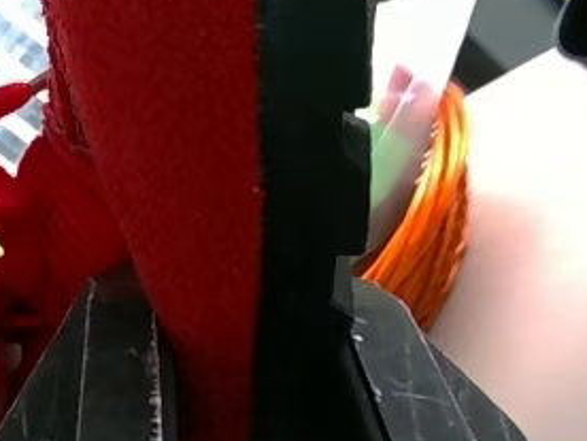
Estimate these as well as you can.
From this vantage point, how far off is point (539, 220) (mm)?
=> 502
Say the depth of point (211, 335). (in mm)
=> 72
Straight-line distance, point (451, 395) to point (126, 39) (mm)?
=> 40
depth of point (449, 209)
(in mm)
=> 481
